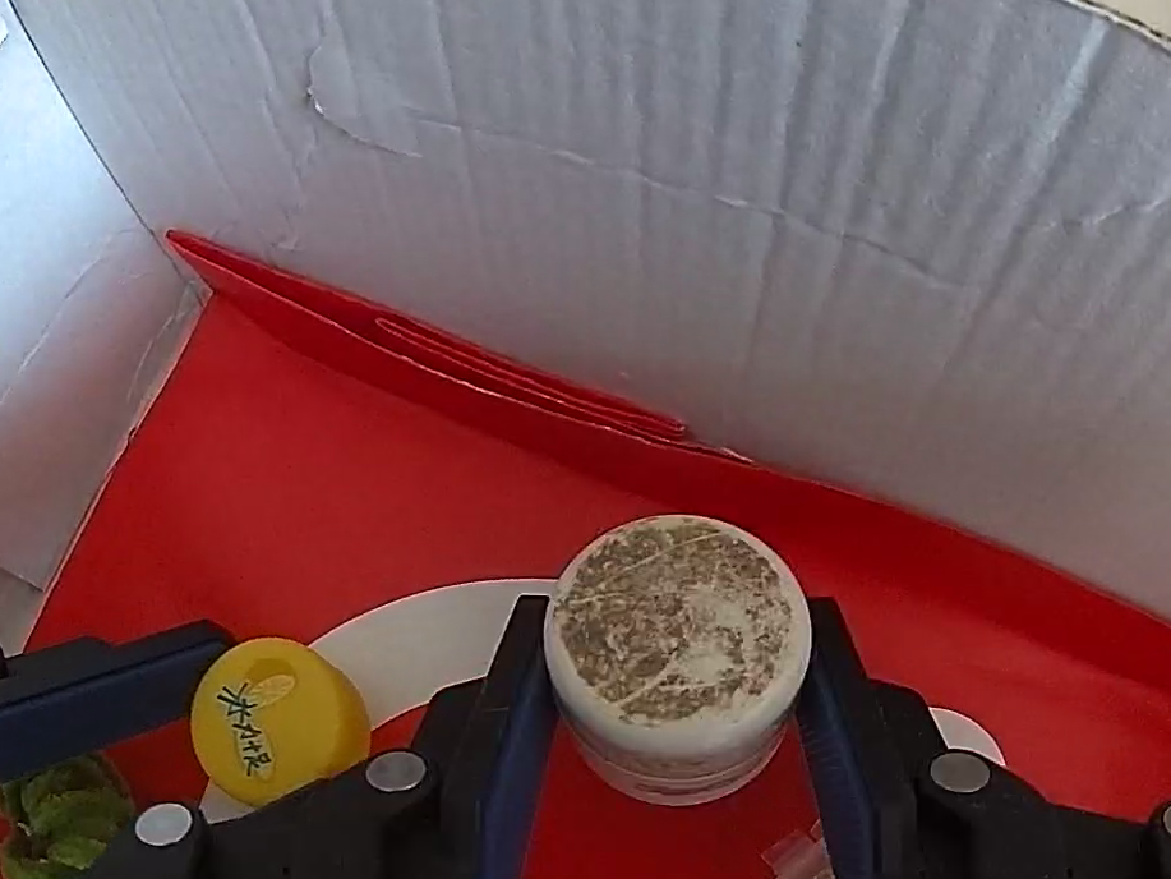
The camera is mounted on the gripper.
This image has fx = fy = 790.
distance from camera to the speckled lid at column 679, row 629 - 9.7 cm
grip width for the speckled lid at column 679, row 629 - 3.4 cm
